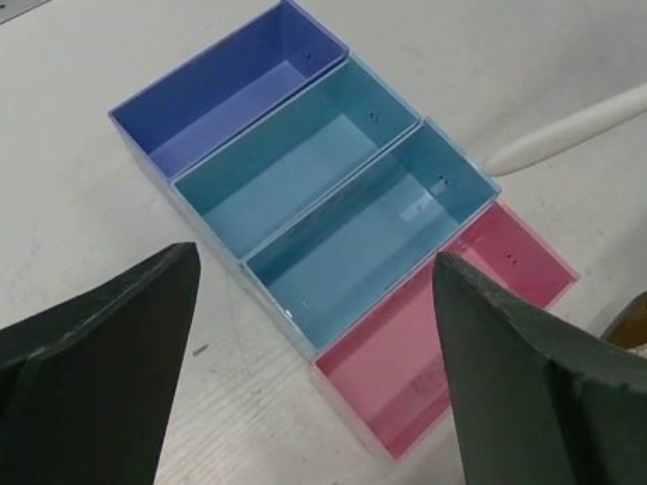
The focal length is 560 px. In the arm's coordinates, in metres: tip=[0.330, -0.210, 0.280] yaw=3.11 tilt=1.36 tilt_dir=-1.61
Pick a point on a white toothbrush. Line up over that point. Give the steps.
White toothbrush: at (578, 127)
Spot straight below the gripper: (301, 394)
Offset right in the image ≈ 0.112 m
Offset up in the image ≈ 0.084 m
Image right, in the arm's axes = (cos(yaw), sin(yaw)) = (cos(3.11), sin(3.11)) = (-1.000, 0.032)
Image up, in the arm's axes = (-sin(yaw), cos(yaw)) = (-0.032, -1.000)
Move = offset right × image right + offset up × image up = 0.112 × (-1.000, 0.032) + 0.084 × (-0.032, -1.000) = (-0.115, -0.080) m
New position = tip + move = (0.330, -0.210) + (-0.115, -0.080) = (0.215, -0.290) m
Length of the move = √((-0.115)² + (-0.080)²) = 0.140 m
Lined up already (within 0.02 m)? 0.140 ≥ 0.02, so no
